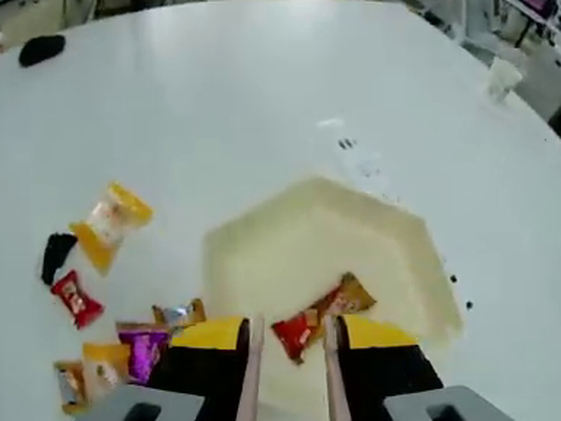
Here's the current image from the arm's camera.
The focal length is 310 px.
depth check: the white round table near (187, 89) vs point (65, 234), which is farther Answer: the white round table near (187, 89)
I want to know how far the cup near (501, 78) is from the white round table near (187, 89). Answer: about 59.9 centimeters
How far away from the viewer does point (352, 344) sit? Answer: about 9.0 centimeters
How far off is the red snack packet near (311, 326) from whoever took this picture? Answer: about 21.9 centimeters
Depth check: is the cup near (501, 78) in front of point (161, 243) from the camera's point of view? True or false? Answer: false
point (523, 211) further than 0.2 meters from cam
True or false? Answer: true
